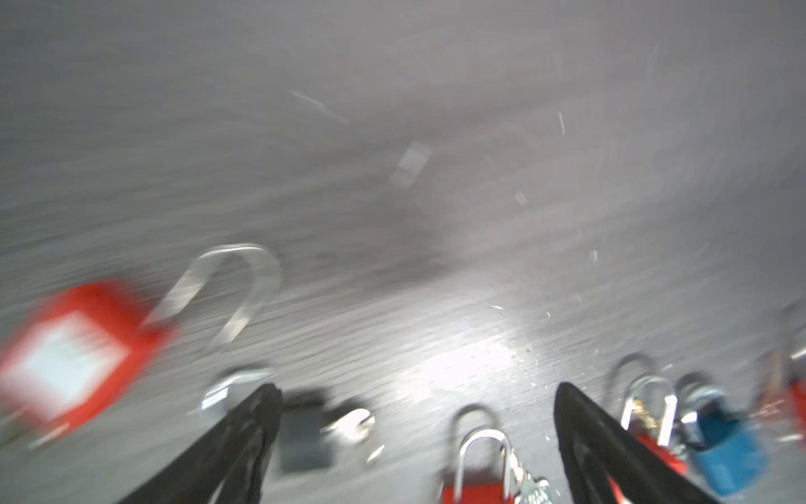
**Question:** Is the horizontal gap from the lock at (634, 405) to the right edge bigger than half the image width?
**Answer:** No

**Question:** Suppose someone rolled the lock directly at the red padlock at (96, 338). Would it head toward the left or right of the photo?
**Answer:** Left

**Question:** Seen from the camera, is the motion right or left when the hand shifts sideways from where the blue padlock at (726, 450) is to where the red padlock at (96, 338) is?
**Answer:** Left

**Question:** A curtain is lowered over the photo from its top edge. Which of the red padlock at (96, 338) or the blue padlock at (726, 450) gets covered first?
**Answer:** The red padlock

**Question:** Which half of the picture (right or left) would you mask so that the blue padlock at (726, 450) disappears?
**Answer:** Right

